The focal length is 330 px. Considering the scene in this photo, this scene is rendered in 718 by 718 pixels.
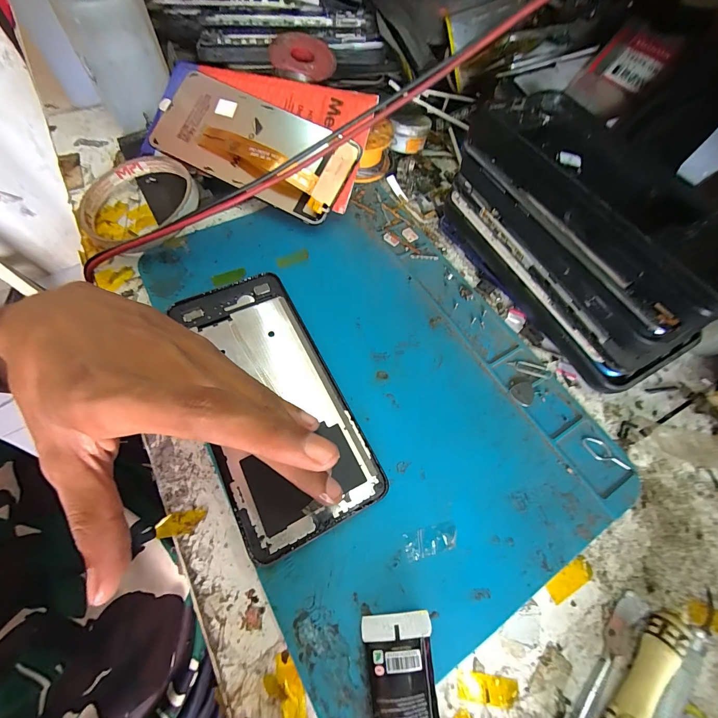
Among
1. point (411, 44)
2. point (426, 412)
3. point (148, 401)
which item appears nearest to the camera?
point (148, 401)

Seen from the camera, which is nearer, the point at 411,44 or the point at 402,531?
the point at 402,531

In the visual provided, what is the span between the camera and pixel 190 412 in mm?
103

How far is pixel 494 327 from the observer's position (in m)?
0.22

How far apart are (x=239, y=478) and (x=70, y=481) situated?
0.07 metres

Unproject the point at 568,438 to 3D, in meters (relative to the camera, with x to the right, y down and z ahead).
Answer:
(0.121, 0.046, 0.191)

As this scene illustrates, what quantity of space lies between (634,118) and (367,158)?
183mm

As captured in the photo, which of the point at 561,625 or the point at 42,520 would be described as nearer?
the point at 561,625

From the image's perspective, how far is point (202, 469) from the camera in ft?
0.57

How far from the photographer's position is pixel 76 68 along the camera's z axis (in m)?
0.29

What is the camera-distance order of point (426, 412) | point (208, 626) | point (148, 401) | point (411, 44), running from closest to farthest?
point (148, 401) → point (208, 626) → point (426, 412) → point (411, 44)

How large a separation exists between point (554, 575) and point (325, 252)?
0.23 meters

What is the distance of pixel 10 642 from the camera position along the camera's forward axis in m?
0.20

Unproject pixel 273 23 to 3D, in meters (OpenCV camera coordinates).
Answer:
(-0.072, -0.284, 0.281)

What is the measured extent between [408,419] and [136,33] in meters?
0.35

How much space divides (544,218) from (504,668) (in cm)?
21.8

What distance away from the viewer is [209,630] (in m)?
0.15

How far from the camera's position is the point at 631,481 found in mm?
184

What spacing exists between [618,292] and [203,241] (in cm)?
26.2

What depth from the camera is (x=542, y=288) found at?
198mm

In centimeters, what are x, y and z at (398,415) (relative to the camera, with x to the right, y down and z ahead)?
(2.3, 3.3, 19.4)

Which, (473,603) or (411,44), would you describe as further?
(411,44)

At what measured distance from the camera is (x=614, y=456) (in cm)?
18.9
